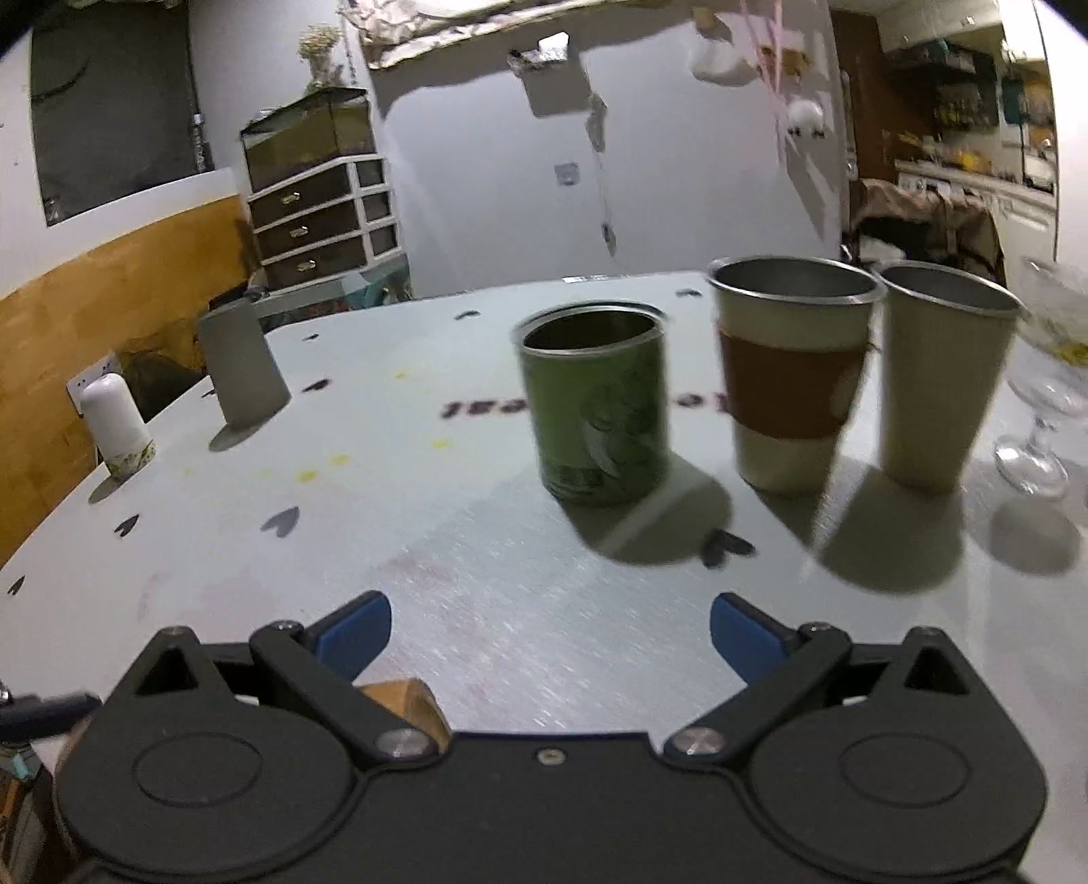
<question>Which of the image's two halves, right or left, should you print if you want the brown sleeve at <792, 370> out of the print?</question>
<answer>left</answer>
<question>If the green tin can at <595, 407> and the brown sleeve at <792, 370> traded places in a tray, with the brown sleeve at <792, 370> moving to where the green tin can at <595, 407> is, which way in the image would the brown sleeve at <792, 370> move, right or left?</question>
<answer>left</answer>
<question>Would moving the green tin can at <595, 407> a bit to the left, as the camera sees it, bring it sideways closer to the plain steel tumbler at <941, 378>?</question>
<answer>no</answer>
